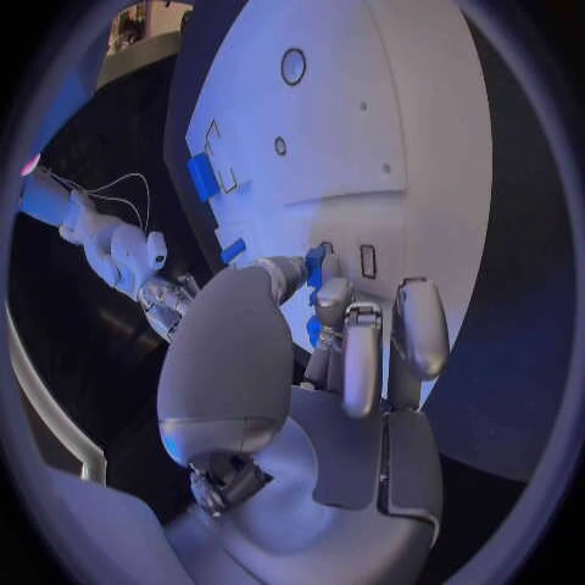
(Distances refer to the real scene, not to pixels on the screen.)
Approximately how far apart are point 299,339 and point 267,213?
205 mm

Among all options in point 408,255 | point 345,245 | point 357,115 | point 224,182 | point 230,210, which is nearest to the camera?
point 357,115

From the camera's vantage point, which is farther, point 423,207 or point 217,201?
point 217,201

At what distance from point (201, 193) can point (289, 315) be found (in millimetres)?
220

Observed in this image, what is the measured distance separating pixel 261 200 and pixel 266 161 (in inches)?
1.61

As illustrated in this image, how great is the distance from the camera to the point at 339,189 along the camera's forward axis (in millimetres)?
103

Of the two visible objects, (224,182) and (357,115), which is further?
(224,182)

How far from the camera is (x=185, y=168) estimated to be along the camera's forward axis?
30.7 cm

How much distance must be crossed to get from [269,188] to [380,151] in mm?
109

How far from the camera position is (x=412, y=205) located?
0.079 meters

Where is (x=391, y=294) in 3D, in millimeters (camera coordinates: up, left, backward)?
(-1, -75, -116)

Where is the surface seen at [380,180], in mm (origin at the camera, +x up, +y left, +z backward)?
(53, -51, -82)

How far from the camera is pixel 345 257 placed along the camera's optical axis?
132 mm

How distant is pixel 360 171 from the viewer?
3.43 inches

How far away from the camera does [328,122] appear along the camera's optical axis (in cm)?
8.2

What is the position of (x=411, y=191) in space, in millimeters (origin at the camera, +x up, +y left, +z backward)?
(47, -68, -76)

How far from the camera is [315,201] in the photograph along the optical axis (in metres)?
0.128

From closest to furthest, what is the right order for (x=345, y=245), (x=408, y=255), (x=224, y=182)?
(x=408, y=255) < (x=345, y=245) < (x=224, y=182)

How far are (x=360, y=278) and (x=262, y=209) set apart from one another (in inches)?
4.81

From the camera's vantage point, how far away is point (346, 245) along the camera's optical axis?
126 millimetres

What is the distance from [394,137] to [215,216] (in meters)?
0.347

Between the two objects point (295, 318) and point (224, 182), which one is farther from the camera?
point (295, 318)

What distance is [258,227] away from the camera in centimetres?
20.2
